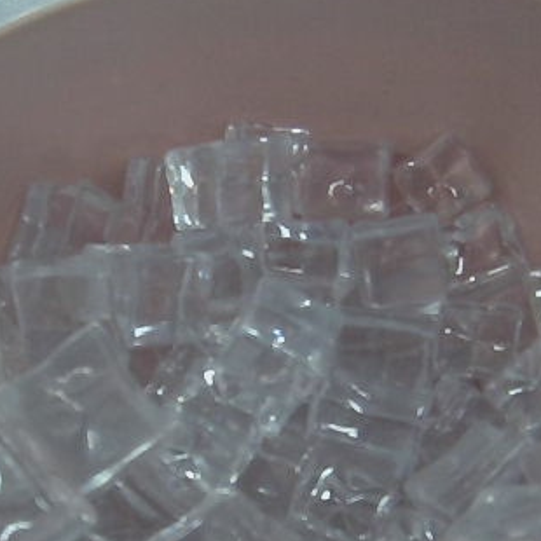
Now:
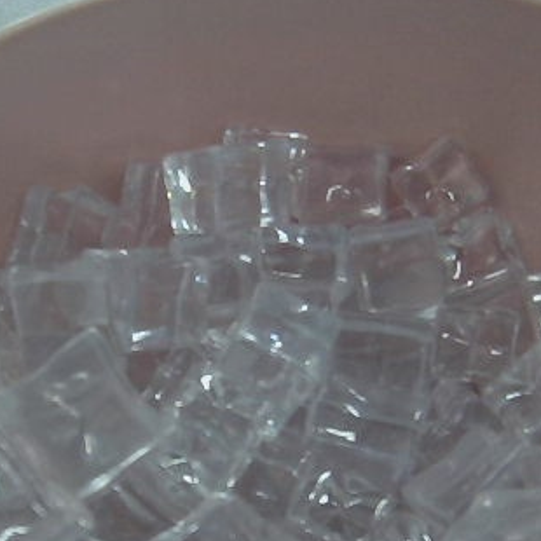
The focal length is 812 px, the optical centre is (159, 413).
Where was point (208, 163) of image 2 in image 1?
[210, 158]
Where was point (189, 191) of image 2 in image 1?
[191, 186]
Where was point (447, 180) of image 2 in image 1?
[449, 176]
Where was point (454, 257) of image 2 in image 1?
[457, 253]
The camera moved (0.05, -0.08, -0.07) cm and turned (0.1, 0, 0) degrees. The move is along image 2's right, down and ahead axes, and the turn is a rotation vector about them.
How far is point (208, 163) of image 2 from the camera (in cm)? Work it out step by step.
Same point in image 1: (210, 158)
Lens distortion: small
Corrected for the turn = (210, 158) rotated by (-0.1, 0, 0) degrees = (210, 160)
Disparity in y = 160 - 163 = -3 px, too small to triangulate
Depth by eye ≈ 21.2 cm
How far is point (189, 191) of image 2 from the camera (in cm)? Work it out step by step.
Same point in image 1: (191, 186)
Lens distortion: small
Corrected for the turn = (191, 186) rotated by (-0.1, 0, 0) degrees = (191, 188)
Disparity in y = 188 - 191 = -3 px, too small to triangulate
Depth by eye ≈ 21.2 cm
